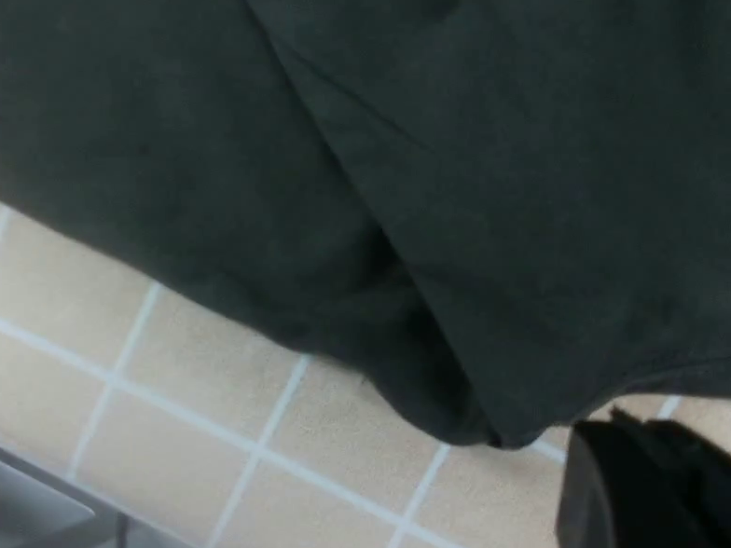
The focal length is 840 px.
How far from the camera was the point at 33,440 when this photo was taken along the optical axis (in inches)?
9.99

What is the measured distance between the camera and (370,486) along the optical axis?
0.825 ft

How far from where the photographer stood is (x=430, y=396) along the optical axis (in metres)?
0.239

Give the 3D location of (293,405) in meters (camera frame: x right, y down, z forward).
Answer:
(-0.021, 0.039, 0.247)

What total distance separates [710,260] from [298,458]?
0.416 feet

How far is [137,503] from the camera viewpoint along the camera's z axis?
0.838 ft

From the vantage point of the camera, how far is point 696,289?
0.761ft

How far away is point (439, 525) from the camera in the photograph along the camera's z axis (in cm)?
25.3

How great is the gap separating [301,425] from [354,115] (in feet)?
0.300

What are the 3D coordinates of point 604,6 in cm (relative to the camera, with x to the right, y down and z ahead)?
(6.0, -6.8, 21.8)

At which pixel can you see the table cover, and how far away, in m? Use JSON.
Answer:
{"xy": [169, 353], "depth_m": 0.246}

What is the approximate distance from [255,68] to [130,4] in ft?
0.124

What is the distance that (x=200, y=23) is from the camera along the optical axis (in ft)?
0.735

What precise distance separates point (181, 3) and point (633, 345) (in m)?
0.153

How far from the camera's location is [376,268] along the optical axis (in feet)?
0.770
